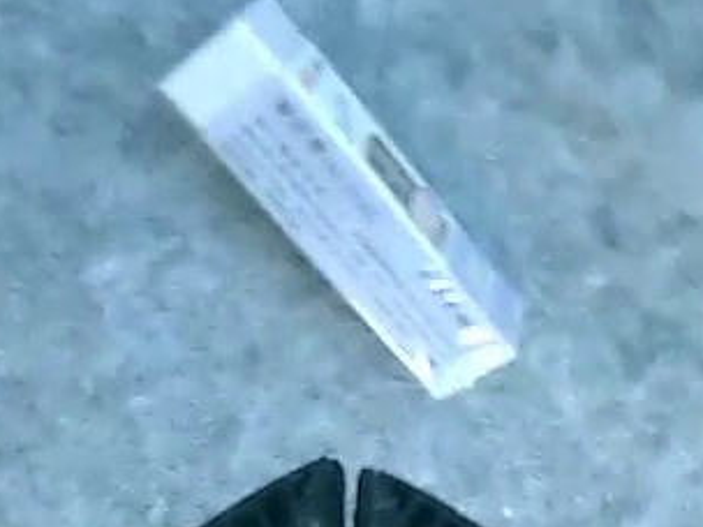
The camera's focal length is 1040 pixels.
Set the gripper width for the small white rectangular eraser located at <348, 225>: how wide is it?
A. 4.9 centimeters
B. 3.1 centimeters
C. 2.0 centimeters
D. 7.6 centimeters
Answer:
C. 2.0 centimeters
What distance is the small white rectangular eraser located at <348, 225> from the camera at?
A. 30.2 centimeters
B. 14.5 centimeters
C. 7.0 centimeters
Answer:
B. 14.5 centimeters
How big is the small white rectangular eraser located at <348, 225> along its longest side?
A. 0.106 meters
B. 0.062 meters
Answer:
B. 0.062 meters
